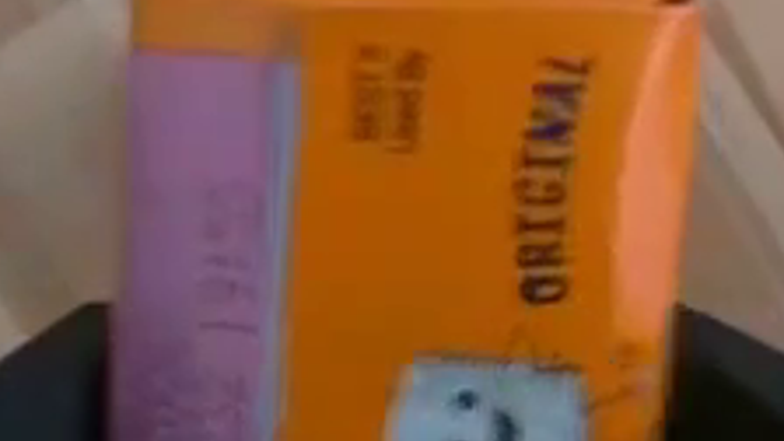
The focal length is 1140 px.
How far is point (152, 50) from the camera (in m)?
0.08
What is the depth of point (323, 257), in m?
0.08
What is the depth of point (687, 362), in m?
0.09
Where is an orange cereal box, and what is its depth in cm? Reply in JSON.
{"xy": [407, 117], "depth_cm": 8.2}
